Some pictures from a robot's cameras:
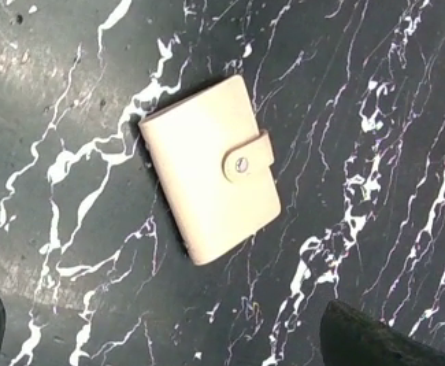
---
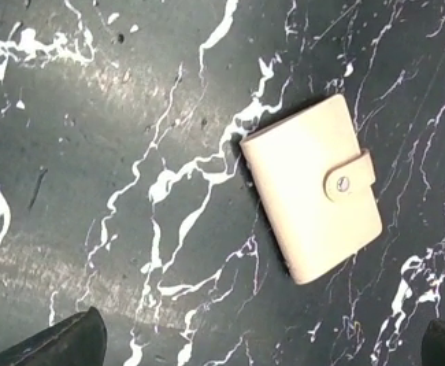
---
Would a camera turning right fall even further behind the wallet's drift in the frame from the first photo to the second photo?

no

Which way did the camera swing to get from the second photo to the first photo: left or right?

right

